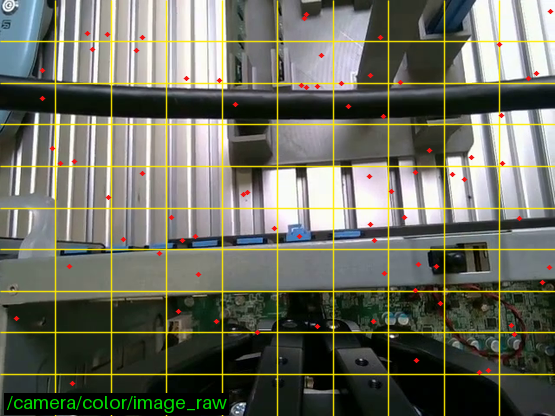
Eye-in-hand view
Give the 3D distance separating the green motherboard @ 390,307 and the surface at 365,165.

Roughly 0.120 meters

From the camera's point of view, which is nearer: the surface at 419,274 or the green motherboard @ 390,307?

The surface at 419,274

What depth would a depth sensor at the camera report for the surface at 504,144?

Roughly 0.286 meters

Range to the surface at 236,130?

Roughly 0.274 meters

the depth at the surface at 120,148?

Roughly 0.321 meters

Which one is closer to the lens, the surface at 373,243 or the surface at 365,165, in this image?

The surface at 373,243

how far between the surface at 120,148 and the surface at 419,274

Roughly 0.296 meters

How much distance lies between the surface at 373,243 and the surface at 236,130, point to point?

Roughly 0.186 meters

